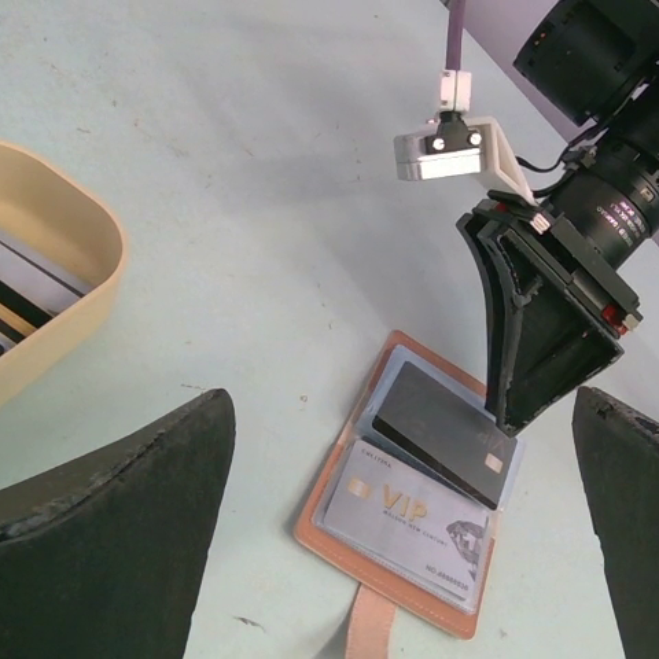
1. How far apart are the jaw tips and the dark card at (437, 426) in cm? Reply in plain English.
roughly 20.0 centimeters
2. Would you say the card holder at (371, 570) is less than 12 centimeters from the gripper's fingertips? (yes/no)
no
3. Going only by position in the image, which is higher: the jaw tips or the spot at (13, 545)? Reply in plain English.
The jaw tips are higher in the image.
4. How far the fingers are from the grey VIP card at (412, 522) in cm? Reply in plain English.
It's 17.5 centimeters.
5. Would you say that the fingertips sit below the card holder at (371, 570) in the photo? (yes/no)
No.
